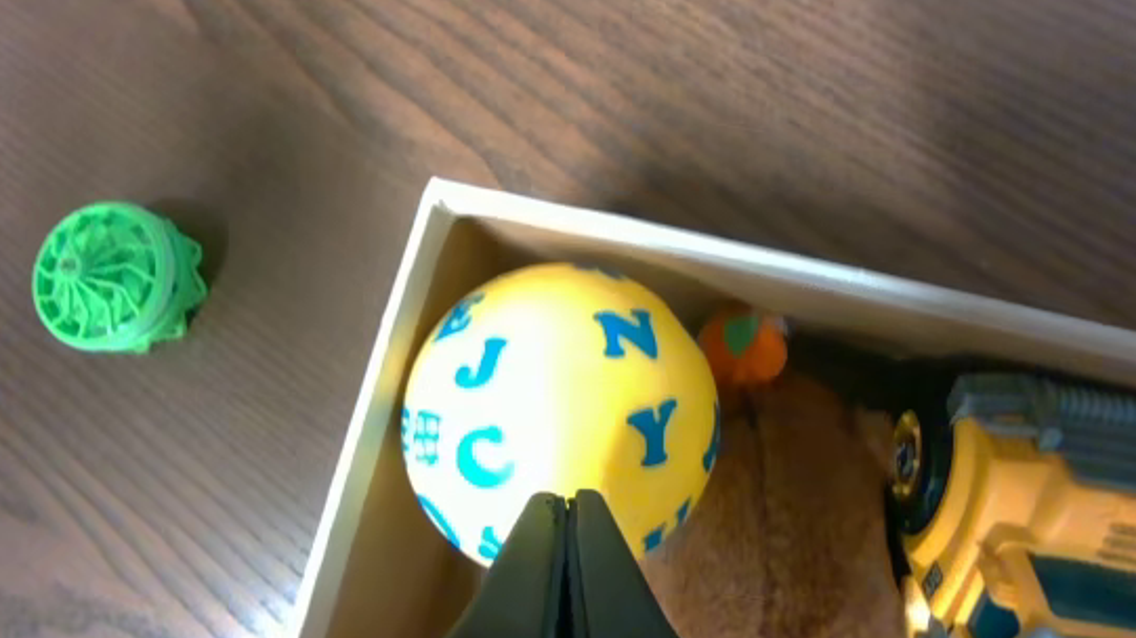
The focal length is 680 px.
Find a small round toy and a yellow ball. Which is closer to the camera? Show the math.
Small round toy: pixel (118, 288), depth ~ 22.3 cm
Yellow ball: pixel (561, 403), depth ~ 11.7 cm
Depths: 11.7 < 22.3
Closer to the camera: yellow ball
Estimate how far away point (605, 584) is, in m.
0.07
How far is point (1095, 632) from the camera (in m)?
0.12
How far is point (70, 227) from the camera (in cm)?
23.2
